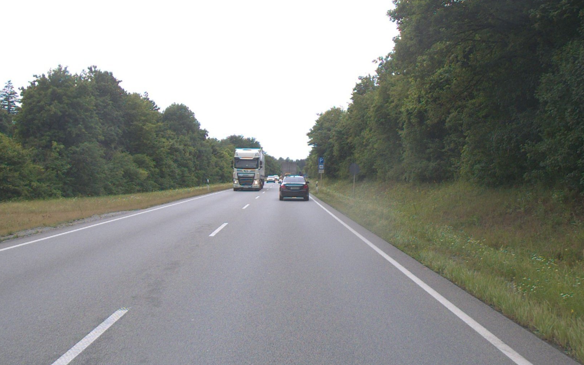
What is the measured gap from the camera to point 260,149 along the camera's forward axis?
198ft

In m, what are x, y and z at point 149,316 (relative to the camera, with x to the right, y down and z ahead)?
(-1.54, 1.38, 6.32)

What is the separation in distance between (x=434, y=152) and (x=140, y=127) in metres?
49.0

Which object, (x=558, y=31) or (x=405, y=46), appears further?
(x=405, y=46)

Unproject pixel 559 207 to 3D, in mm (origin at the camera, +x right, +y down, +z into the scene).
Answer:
(6718, 610, 14544)

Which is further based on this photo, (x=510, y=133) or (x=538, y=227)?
(x=510, y=133)

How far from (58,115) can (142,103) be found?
72.4 ft

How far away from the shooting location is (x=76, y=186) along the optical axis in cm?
4989

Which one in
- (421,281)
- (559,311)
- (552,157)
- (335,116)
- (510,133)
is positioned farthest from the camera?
(335,116)

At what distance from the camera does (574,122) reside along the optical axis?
516 inches

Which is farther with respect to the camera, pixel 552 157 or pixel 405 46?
pixel 405 46

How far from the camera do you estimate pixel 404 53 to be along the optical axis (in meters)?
18.5

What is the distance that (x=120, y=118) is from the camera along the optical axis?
66798 mm

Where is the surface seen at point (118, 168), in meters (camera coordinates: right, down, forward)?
(-17.73, -1.41, 59.70)

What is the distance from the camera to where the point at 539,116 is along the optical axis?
16.0 m

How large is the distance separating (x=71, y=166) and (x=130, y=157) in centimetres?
1765

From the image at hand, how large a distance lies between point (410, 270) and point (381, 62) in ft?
113

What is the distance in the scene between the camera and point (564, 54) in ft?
44.5

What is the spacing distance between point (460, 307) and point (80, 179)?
157 feet

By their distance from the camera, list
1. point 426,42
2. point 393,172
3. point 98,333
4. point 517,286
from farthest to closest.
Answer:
point 393,172 → point 426,42 → point 517,286 → point 98,333

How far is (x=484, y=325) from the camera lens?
6051mm

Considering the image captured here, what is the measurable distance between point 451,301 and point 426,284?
1019 millimetres

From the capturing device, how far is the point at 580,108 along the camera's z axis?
513 inches
